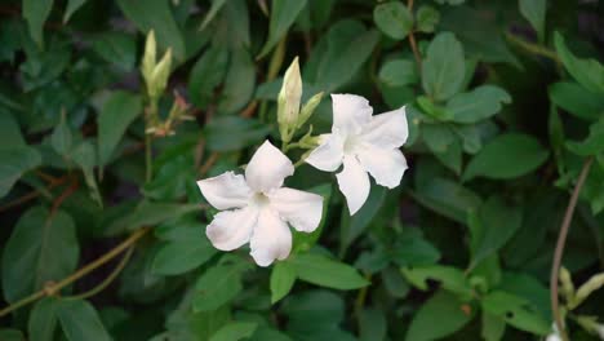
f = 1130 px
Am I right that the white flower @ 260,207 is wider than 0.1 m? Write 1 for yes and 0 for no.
0
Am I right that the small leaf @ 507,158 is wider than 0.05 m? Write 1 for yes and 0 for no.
0
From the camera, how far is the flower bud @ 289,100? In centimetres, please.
Maybe 45.3 cm.
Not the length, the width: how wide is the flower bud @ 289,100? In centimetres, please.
That'd be about 0.8 cm.
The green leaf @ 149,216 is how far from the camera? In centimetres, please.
55.3 cm or so.
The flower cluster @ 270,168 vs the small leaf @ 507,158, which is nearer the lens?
Closer: the flower cluster
